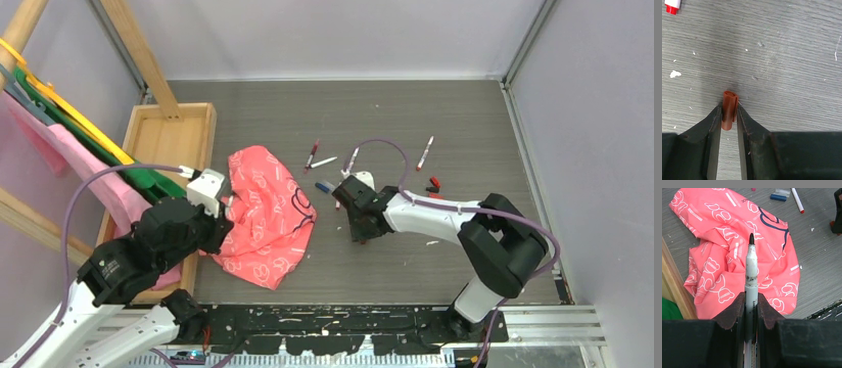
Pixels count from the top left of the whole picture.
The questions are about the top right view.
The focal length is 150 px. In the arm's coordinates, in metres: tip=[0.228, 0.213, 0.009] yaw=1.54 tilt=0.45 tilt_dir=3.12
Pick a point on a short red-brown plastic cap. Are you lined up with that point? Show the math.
Short red-brown plastic cap: pixel (730, 100)
Where the gripper would land: (729, 109)
Error right in the picture ≈ 0.002 m
Error up in the picture ≈ 0.014 m
Picture right, in the arm's axes = (cos(yaw), sin(yaw)) = (cos(1.54), sin(1.54)) = (0.031, 1.000)
Picture up, in the arm's axes = (-sin(yaw), cos(yaw)) = (-1.000, 0.031)
Move = error right · picture right + error up · picture up = 0.002 · (0.031, 1.000) + 0.014 · (-1.000, 0.031) = (-0.014, 0.002) m
New position = tip + move = (0.228, 0.213) + (-0.014, 0.002) = (0.214, 0.215) m
Length of the move = √((-0.014)² + 0.002²) = 0.014 m
Lined up (within 0.02 m)? 0.014 < 0.02, so yes
